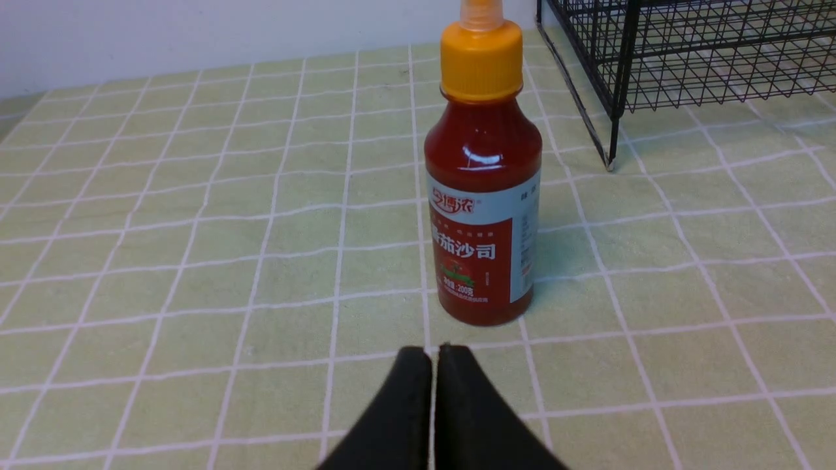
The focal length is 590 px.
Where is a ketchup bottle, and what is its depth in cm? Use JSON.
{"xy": [483, 144], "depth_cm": 23.2}
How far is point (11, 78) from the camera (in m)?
0.540
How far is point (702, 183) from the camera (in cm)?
35.9
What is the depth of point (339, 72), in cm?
52.2
